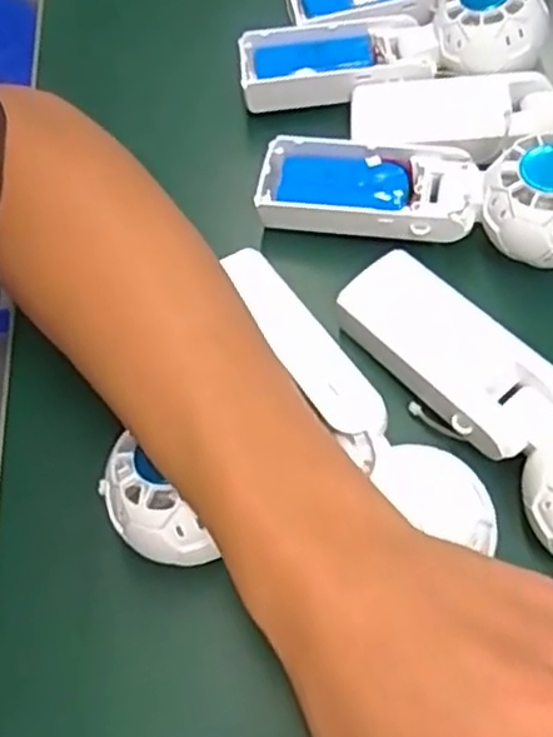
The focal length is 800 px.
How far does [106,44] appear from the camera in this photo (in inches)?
30.42

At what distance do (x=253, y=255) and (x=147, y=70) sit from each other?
50.0 centimetres

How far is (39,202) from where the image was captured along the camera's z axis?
0.33 meters

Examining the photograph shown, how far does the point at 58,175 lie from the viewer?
1.095ft

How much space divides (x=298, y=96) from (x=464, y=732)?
1.093ft

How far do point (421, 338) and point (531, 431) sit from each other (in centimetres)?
6.3

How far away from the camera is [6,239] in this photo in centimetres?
33.0

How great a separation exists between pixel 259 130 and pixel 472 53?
0.13m

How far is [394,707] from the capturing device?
239mm

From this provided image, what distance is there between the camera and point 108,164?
34.3cm

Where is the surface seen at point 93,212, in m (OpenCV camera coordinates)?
(-0.075, -0.066, 0.330)

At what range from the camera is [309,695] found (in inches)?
10.15

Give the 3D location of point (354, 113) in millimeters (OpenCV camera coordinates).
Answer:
(44, -145, 438)

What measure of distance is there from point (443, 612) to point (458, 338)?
14.6 cm

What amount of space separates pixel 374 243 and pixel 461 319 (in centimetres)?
7.2

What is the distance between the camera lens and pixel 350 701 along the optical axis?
24.8 cm

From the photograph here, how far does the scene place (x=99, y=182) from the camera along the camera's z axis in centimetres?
33.6

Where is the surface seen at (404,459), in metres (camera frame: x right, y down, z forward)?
(0.052, 0.035, 0.326)
